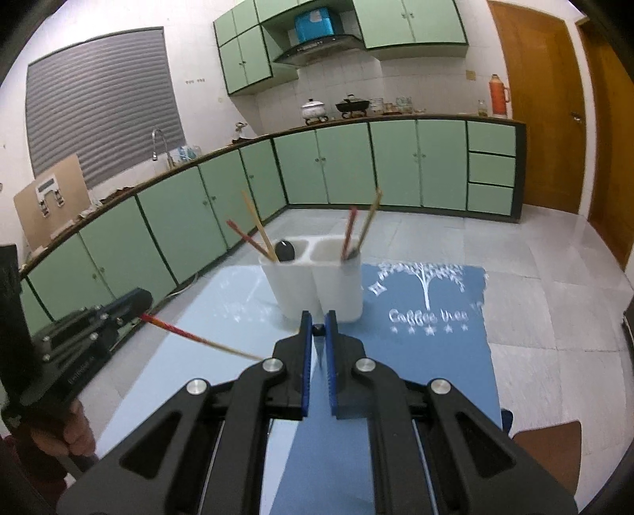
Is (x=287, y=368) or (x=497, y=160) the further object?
(x=497, y=160)

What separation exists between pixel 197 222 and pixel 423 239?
4.966 ft

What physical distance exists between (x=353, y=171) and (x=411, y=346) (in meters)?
1.781

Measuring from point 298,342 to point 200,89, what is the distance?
8.714 ft

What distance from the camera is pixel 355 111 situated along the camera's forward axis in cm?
178.0

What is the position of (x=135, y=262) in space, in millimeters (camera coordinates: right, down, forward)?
(-1108, 18, 1169)

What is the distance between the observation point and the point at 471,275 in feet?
1.388

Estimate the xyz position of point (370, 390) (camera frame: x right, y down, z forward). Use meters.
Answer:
(0.017, 0.043, 0.070)

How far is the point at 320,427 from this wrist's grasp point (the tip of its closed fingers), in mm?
201

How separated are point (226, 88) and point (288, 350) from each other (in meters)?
2.859

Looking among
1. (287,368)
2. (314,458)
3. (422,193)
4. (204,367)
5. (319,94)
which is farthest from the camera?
(319,94)

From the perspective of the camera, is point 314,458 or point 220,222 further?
point 220,222

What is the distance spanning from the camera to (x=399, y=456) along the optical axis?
0.134ft

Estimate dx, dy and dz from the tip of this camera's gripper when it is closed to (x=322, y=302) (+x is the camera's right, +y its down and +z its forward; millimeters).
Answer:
(6, 31, 248)

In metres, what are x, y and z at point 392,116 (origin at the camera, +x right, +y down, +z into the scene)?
(0.529, -1.019, 1.468)

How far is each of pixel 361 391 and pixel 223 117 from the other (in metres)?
2.726

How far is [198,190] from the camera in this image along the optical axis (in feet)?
4.825

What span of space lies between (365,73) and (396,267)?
2.179 metres

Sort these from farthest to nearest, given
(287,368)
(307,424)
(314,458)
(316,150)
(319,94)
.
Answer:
(319,94) → (316,150) → (307,424) → (314,458) → (287,368)

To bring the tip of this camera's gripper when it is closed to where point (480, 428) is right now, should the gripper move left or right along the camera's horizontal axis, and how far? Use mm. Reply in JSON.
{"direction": "right", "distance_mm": 44}

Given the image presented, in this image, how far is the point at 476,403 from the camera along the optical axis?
0.700 ft

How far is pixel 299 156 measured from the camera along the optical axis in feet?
6.650

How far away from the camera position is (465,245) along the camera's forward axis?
1333 millimetres

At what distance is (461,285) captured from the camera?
389mm

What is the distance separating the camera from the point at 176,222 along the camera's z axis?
54.28 inches

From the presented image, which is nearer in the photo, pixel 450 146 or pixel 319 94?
pixel 450 146

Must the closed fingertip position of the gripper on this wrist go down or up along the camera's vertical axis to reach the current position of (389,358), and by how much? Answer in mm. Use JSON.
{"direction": "down", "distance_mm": 102}
